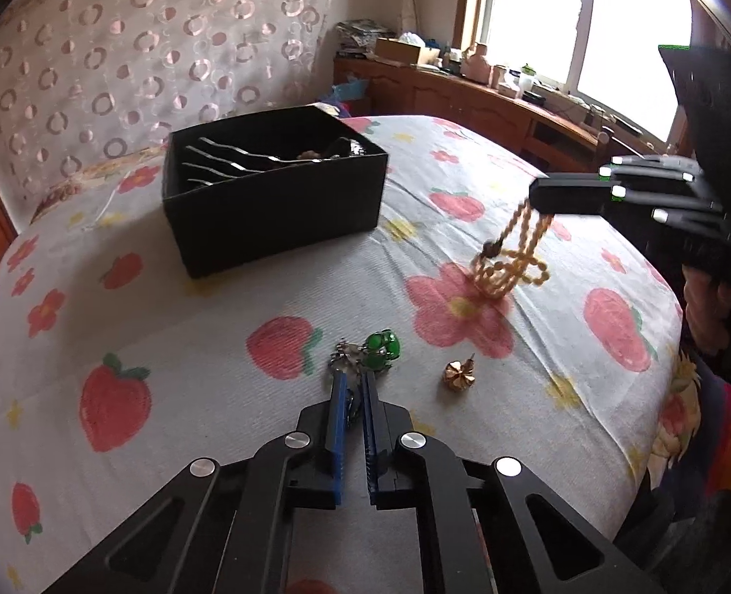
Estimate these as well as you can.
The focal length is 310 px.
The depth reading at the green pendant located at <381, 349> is 13.2 centimetres.
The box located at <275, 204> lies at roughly 15.4 centimetres from the camera.
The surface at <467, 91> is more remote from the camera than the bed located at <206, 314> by 103.4 centimetres.
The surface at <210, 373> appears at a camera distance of 12.5 centimetres.
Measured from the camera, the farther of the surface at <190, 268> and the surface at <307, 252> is the surface at <307, 252>.
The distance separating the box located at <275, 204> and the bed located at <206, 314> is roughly 6.9 centimetres.
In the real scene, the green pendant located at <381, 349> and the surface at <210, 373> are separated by 7.9 centimetres, point to point.
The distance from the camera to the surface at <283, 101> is 174.8 centimetres.
